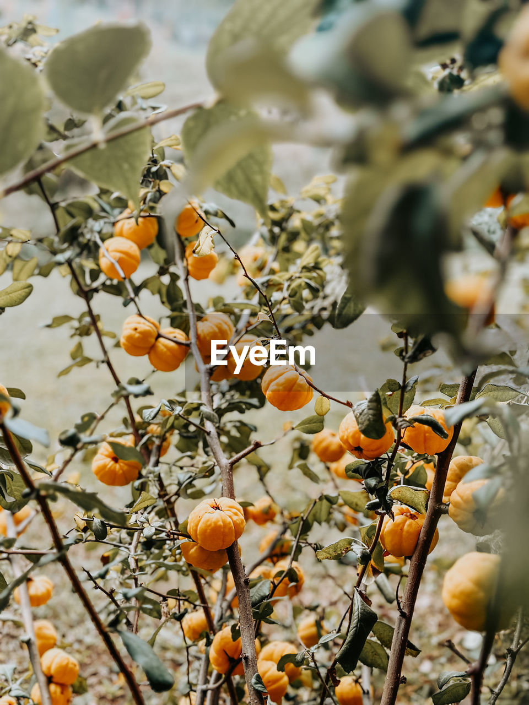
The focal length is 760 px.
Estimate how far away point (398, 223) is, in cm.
33.1
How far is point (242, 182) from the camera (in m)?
0.433
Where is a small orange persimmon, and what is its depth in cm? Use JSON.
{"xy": [216, 523], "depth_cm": 60.4}
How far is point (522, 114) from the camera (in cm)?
34.2
